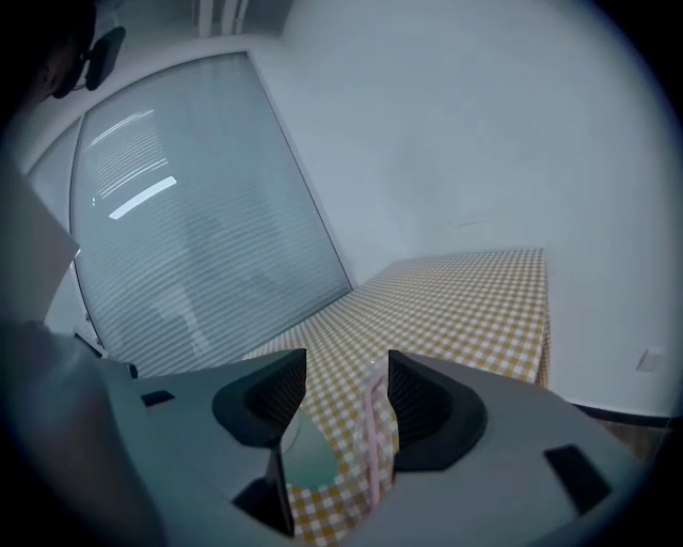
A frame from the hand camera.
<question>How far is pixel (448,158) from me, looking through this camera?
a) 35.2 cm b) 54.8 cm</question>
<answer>a</answer>
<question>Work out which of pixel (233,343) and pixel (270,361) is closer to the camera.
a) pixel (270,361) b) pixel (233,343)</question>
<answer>a</answer>
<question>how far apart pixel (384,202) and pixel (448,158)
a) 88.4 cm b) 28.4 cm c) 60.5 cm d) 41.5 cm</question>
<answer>b</answer>
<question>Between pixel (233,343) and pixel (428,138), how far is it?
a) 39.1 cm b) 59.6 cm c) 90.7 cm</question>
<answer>c</answer>
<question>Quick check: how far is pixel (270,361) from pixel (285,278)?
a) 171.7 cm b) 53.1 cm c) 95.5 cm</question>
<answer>b</answer>
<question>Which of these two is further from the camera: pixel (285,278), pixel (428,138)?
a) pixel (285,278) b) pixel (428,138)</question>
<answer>a</answer>
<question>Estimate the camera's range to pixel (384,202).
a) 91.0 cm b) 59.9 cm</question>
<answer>b</answer>
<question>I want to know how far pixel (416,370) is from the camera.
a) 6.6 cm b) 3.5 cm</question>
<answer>a</answer>
